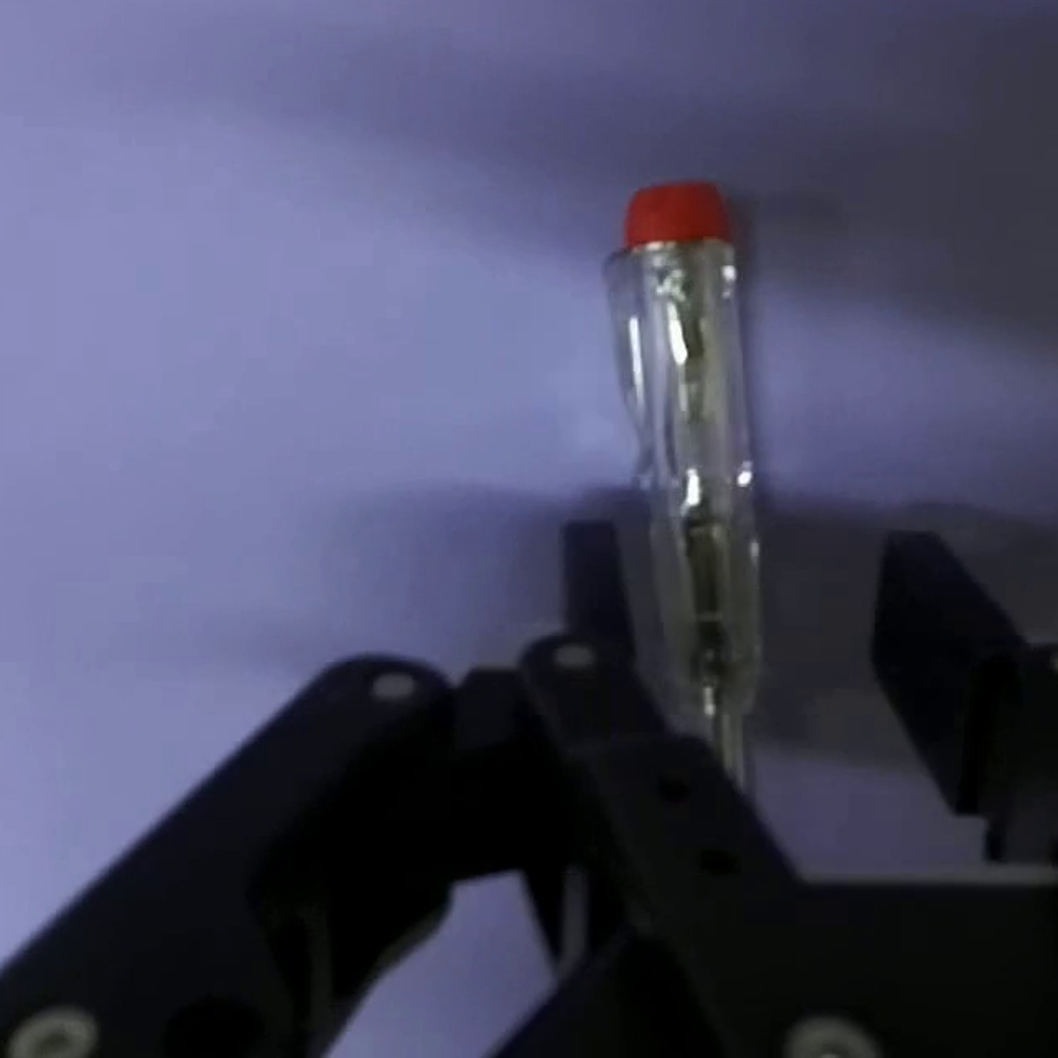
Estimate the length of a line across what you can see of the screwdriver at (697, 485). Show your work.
Physical size: about 1.7 cm
Edge pixels: (640, 490), (752, 481)
Size in pixels = sqrt((752 - 640)^2 + (490 - 481)^2) = 112 px
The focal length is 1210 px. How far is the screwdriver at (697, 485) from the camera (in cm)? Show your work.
Distance = focal length * physical size / size in pixels = 1210 * 1.7 / 112 = 18.4 cm
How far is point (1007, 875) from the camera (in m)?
0.098
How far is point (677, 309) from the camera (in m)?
0.177
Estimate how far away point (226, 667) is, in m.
0.186
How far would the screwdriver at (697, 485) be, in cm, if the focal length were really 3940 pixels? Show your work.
Distance = focal length * physical size / size in pixels = 3940 * 1.7 / 112 = 59.8 cm
